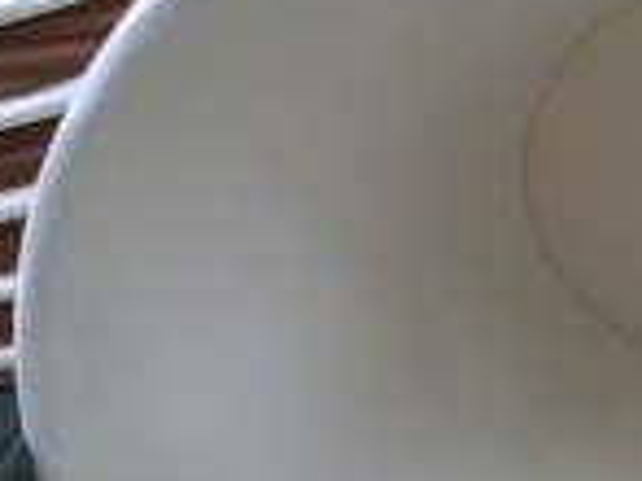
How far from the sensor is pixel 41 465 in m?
0.069

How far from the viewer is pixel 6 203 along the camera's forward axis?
143 millimetres

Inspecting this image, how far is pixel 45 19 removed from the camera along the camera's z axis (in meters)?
0.136

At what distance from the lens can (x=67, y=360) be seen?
6.8cm

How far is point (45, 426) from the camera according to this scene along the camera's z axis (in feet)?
0.225

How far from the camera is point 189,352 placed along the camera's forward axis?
76 millimetres

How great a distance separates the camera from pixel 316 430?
8.6cm

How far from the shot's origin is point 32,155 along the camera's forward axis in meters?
0.144
